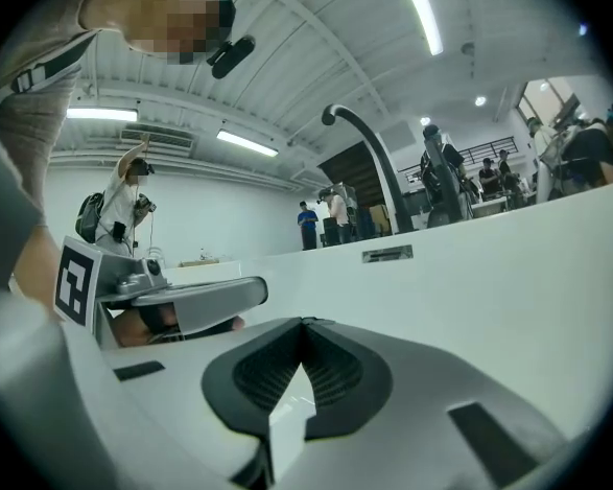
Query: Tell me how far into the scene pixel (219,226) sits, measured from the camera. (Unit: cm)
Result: 304.6 cm
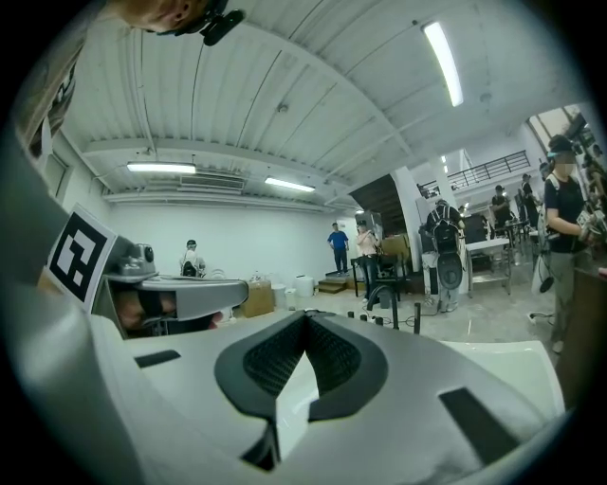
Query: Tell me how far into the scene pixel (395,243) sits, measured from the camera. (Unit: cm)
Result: 273.0 cm
